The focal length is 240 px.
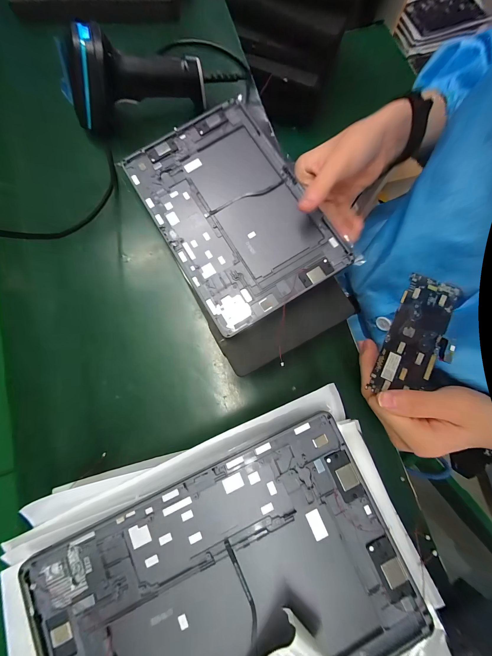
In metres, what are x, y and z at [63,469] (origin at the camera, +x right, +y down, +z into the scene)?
(-0.187, 0.145, 0.242)

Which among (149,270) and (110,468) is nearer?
(110,468)

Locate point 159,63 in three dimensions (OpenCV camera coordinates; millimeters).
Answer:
(-105, -321, 287)

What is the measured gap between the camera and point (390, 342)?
219 millimetres

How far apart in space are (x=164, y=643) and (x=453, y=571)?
22.59 inches

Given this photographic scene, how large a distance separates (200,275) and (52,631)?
30.4 cm

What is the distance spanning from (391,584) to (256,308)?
24.9 centimetres

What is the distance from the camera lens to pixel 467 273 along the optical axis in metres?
0.22

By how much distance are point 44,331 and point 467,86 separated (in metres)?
0.55

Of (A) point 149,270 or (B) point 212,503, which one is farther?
(A) point 149,270

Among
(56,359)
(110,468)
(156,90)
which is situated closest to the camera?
(110,468)

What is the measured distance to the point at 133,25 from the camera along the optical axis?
0.37 m

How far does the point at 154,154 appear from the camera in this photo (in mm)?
289

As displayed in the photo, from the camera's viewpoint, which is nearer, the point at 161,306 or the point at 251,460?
the point at 251,460

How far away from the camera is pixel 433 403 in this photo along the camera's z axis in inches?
7.55

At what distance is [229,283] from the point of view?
26.4cm

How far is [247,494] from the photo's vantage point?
0.622ft

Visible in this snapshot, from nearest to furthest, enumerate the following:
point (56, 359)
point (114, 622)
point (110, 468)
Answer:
1. point (114, 622)
2. point (110, 468)
3. point (56, 359)

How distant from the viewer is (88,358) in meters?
0.27

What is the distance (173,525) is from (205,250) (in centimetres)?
25.8

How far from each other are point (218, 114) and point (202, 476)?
0.40 m

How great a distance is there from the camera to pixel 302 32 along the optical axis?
0.46m

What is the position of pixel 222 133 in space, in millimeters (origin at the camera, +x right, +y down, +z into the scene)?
(-29, -240, 291)
